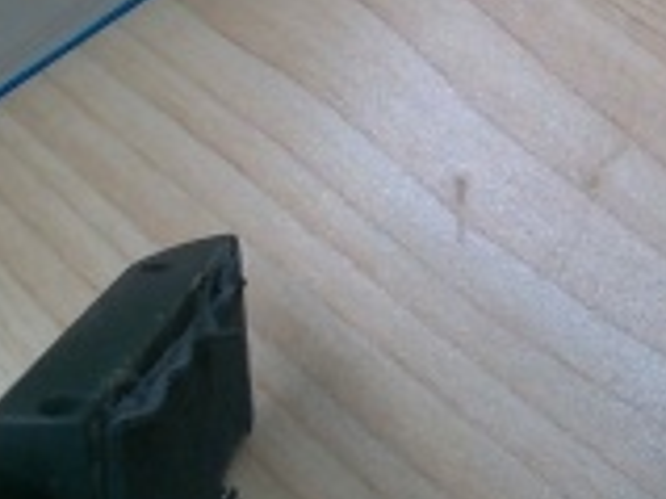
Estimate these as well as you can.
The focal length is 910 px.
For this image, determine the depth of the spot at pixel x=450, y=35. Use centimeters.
13.1 cm
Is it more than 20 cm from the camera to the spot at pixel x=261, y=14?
nope
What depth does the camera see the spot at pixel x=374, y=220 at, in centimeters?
11.8 cm
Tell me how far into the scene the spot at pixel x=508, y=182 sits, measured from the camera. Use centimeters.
11.8 cm
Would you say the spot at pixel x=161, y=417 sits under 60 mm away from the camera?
nope
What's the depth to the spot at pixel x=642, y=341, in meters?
0.105 m
